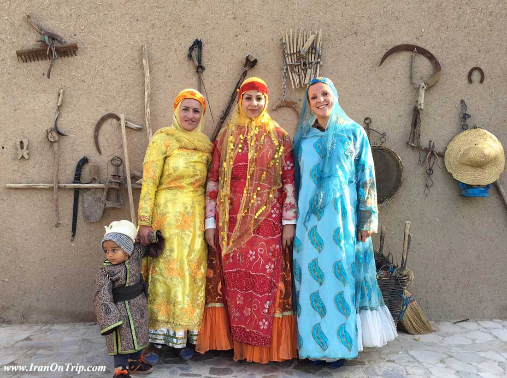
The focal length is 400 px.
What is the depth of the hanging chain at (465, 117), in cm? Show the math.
Edge pixels: (463, 99), (463, 131)
Physical size ≈ 27.4 cm
Size in the image = 131 − 99 = 32 px
Depth = focal length × physical size / size in the image = 400 × 27.4 / 32 = 342.5 cm
